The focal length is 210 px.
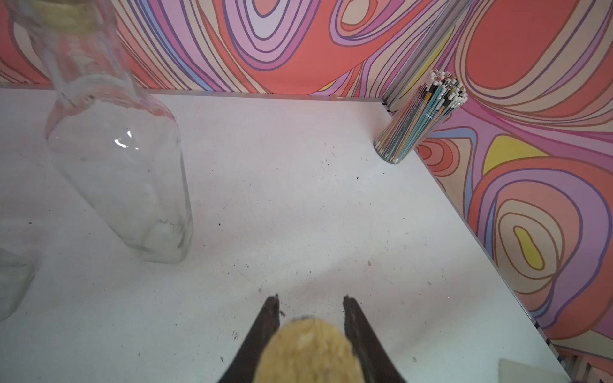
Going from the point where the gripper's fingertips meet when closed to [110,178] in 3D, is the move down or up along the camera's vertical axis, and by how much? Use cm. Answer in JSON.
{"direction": "up", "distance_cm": 5.5}

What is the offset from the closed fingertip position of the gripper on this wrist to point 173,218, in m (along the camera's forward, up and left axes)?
(0.096, 0.025, 0.120)

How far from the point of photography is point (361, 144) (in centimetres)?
52.3

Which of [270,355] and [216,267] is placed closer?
[270,355]

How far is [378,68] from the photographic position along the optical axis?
0.60 metres

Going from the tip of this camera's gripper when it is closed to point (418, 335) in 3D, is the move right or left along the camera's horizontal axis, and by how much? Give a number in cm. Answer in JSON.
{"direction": "right", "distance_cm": 17.1}

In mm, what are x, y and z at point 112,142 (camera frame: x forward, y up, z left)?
(112, 22, 102)

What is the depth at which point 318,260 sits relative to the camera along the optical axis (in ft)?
1.09

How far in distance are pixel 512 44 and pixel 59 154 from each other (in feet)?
2.35

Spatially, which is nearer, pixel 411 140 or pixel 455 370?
pixel 455 370

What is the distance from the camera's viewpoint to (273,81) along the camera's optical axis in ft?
1.65

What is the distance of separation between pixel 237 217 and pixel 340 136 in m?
0.31

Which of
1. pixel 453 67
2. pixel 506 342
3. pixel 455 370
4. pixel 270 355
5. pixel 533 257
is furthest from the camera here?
pixel 453 67

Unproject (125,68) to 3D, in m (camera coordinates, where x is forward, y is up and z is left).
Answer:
(0.103, 0.054, 0.088)

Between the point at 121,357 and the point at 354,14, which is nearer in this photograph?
the point at 121,357

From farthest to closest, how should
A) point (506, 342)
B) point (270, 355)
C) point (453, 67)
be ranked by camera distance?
point (453, 67)
point (506, 342)
point (270, 355)

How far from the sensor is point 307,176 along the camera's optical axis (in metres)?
0.41

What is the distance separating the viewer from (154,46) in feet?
1.17

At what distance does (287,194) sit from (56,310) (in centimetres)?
28.5

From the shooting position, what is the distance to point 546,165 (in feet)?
1.44

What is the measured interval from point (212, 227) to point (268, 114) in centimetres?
25.8

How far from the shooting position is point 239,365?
6.1cm

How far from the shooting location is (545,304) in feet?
1.55

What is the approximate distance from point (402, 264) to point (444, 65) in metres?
0.52

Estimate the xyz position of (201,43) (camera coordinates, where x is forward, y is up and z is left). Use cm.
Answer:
(38.4, 24.2, 19.0)

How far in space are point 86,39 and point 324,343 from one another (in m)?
0.14

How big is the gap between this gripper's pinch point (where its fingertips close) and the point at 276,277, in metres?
0.22
